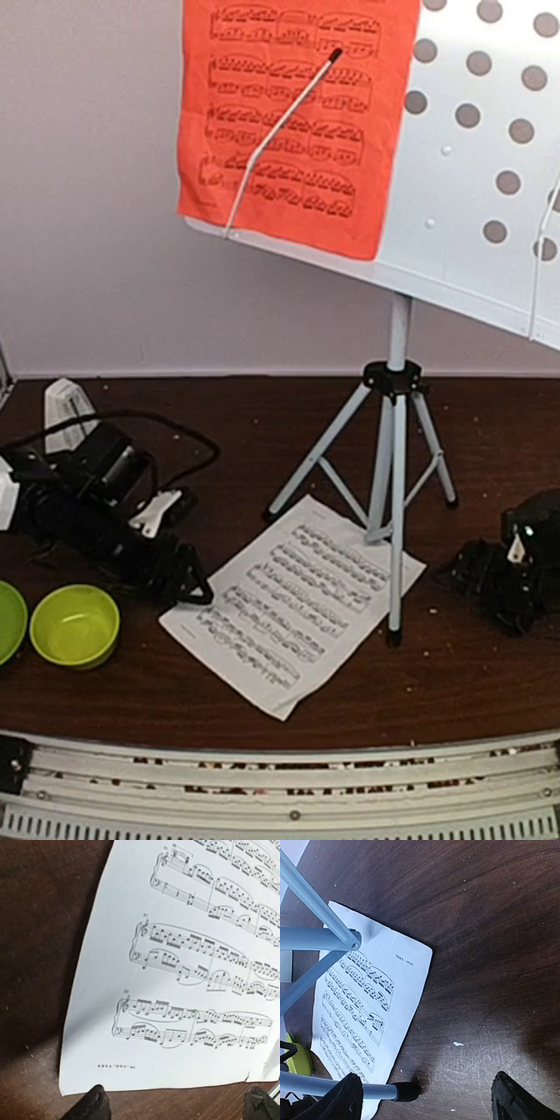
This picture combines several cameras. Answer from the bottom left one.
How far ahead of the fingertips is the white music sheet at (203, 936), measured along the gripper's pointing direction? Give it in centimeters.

Around 9.8 cm to go.

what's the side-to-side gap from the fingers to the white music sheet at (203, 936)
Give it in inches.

About 0.7 in to the right.

